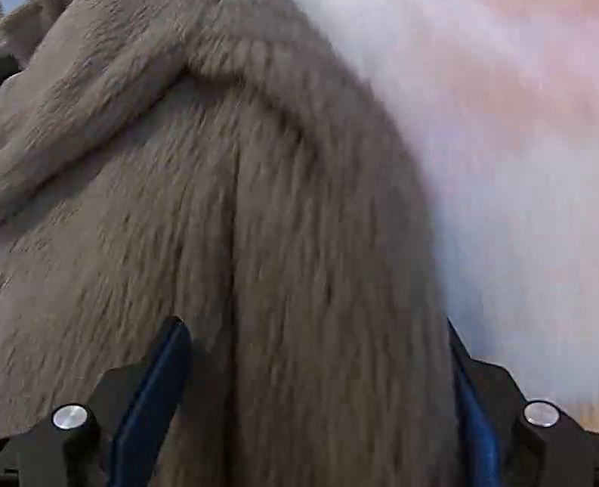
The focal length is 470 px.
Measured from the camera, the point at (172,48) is 18.8 cm away.
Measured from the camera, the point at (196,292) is 12.9 cm away.
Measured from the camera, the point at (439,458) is 8.2 cm away.
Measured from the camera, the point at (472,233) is 10.8 cm away.
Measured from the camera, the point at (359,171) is 11.8 cm away.
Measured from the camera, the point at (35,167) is 24.7 cm away.
